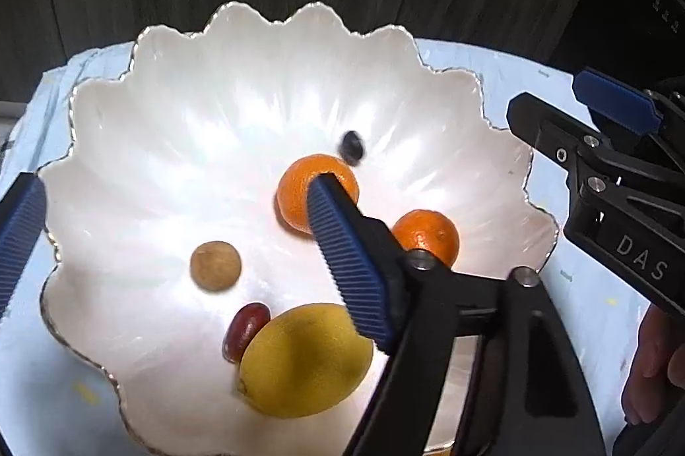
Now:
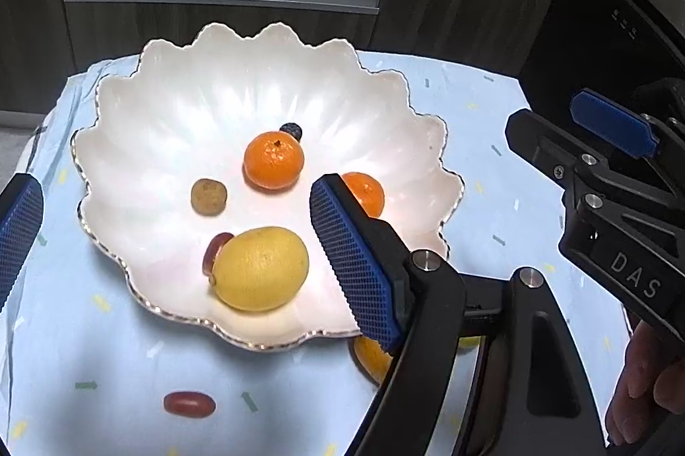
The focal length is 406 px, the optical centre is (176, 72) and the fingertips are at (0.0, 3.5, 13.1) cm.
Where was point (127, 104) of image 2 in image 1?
[116, 118]
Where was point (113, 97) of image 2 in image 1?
[95, 112]
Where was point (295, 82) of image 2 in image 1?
[338, 81]
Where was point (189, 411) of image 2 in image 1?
out of view
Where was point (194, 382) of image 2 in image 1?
out of view
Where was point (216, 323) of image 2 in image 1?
out of view
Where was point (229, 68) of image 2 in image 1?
[253, 63]
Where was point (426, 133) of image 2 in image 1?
[510, 154]
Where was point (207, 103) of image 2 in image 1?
[224, 111]
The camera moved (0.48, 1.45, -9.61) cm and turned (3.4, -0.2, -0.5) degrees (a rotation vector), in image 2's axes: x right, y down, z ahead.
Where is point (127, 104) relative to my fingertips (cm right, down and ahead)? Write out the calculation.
Match in image 1: (116, 118)
Lens distortion: small
Without the rotation = (116, 118) rotated by (-3.4, 0.2, 0.5) degrees = (116, 142)
Disparity in y = 142 − 104 = 38 px
Pixels from centre = 142 − 72 = 70 px
Depth = (focal length × move down − pixels from centre × move ahead) ÷ disparity = (406 × 1.45 − 70 × (-9.61)) ÷ 38 = (588.7 − (-672.7)) ÷ 38 = 1261.4 ÷ 38 = 33.2 cm
Right of the camera = (x − centre x) × depth ÷ focal length = (127 − 176) × 33.2 ÷ 406 = -4.0 cm
Down from the camera = (y − centre y) × depth ÷ focal length = (104 − 72) × 33.2 ÷ 406 = 2.6 cm
From the fingertips = (right, down, depth) − fingertips = (-4.0, 2.6, 33.2) − (0.0, 3.5, 13.1) = (-4.0, -0.9, 20.1) cm
Between the fingers? no
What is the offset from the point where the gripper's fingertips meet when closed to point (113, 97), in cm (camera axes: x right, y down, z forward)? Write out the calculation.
Match in image 1: (95, 112)
Lens distortion: small
Without the rotation = (95, 112) rotated by (-3.4, 0.2, 0.5) degrees = (95, 136)
Disparity in y = 136 − 97 = 39 px
Pixels from centre = 136 − 72 = 64 px
Depth = (focal length × move down − pixels from centre × move ahead) ÷ disparity = (406 × 1.45 − 64 × (-9.61)) ÷ 39 = (588.7 − (-615.04)) ÷ 39 = 1203.74 ÷ 39 = 30.9 cm
Right of the camera = (x − centre x) × depth ÷ focal length = (113 − 176) × 30.9 ÷ 406 = -4.8 cm
Down from the camera = (y − centre y) × depth ÷ focal length = (97 − 72) × 30.9 ÷ 406 = 1.9 cm
From the fingertips = (right, down, depth) − fingertips = (-4.8, 1.9, 30.9) − (0.0, 3.5, 13.1) = (-4.8, -1.6, 17.8) cm
Between the fingers? no
